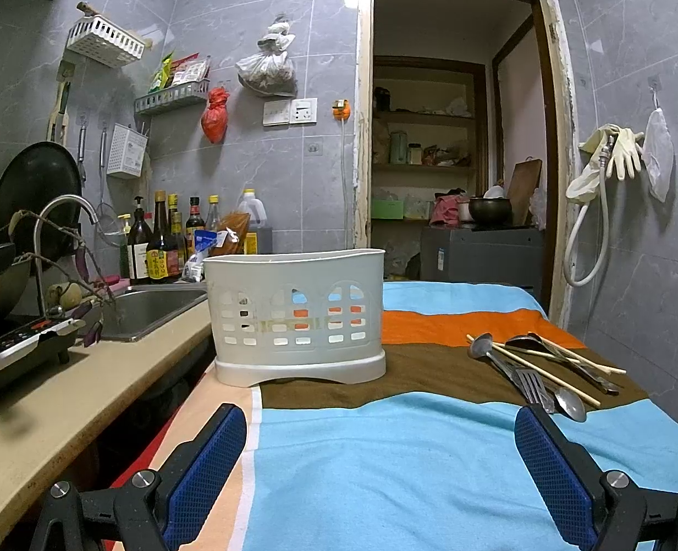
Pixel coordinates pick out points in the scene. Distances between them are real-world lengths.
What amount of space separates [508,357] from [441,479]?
0.24m

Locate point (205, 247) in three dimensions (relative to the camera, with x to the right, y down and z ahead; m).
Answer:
(-0.391, -0.089, 0.932)

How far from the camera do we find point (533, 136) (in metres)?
1.46

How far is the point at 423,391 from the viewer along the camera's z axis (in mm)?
291

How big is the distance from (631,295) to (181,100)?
155.3cm

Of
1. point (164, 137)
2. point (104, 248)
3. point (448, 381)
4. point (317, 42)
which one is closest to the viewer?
point (448, 381)

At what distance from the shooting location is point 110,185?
861mm

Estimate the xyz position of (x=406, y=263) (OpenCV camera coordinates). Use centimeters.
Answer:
(44.2, -8.1, 221.1)

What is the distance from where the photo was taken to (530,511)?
0.445ft

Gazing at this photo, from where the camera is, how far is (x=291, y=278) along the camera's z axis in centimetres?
31.0

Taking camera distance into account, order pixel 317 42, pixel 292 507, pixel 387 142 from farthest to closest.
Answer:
pixel 387 142
pixel 317 42
pixel 292 507

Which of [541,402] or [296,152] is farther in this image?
[296,152]

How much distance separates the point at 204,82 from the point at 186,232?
51.2 cm

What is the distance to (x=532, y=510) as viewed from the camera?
136 mm

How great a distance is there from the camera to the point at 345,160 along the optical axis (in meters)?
1.01

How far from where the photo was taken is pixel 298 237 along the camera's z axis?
105.4cm

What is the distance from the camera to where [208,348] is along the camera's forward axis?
0.51 metres

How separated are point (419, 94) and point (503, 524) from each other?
100.46 inches

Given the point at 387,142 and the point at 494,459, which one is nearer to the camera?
the point at 494,459

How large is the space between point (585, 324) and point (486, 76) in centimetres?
189.8

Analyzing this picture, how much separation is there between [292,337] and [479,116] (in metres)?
2.31

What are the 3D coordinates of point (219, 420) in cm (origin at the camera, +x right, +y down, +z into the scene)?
(-4.0, 4.5, 9.7)

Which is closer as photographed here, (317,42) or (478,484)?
(478,484)
